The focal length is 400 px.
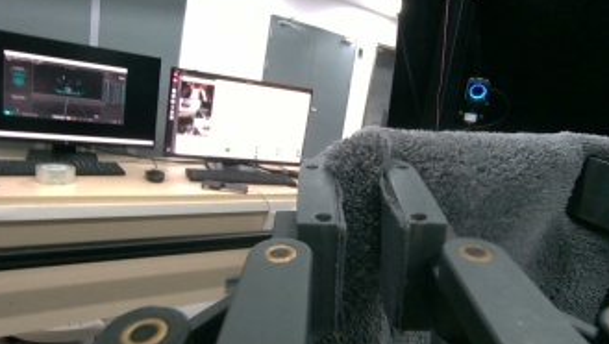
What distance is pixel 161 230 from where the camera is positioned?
1.280 metres

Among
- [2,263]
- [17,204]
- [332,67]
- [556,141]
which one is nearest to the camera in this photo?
[556,141]

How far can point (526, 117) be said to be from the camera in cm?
126.5

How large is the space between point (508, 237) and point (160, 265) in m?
1.368

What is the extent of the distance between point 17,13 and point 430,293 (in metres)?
1.906

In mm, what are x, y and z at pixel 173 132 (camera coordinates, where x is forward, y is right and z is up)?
(1626, -528, 160)

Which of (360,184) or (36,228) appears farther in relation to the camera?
(36,228)

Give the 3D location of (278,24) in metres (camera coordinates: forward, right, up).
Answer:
(4.305, -0.277, 1.582)

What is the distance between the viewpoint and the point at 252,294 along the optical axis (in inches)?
2.44

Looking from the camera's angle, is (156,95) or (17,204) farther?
(156,95)

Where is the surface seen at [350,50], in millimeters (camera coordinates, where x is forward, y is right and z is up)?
(4869, 564, 1478)

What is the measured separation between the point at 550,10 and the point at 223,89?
3.906ft

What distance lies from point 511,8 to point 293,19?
10.237ft

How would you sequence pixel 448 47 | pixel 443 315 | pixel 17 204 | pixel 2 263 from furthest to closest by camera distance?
pixel 448 47 → pixel 17 204 → pixel 2 263 → pixel 443 315

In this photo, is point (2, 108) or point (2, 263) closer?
point (2, 263)

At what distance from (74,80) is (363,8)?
12.083ft

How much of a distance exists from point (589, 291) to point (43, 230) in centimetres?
127.0

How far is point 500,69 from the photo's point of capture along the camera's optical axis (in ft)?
4.362

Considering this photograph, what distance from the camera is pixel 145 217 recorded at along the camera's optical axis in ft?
4.084

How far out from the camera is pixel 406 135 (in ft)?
0.424

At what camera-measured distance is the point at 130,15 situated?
5.484 feet

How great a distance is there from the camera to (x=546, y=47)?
1.199 metres

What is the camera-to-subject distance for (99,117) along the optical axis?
4.943ft
